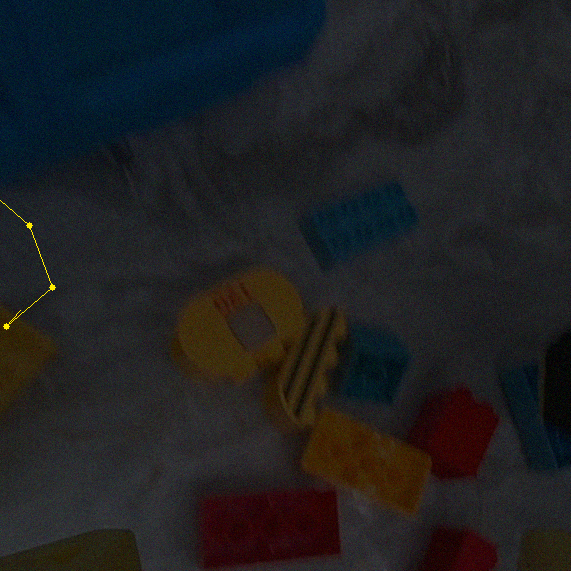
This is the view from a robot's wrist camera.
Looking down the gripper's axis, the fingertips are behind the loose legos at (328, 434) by 16.7 cm.
